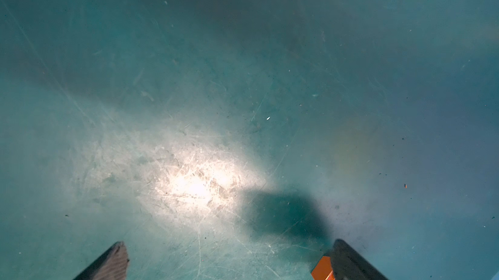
* **fingertips to the orange brick at (323, 273):** 25.5 cm
